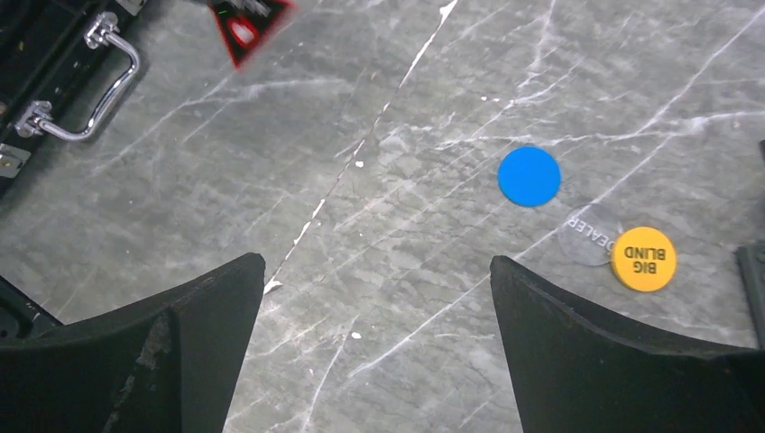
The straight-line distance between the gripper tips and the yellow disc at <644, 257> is 0.256 m.
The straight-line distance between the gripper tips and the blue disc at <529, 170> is 0.219 m.
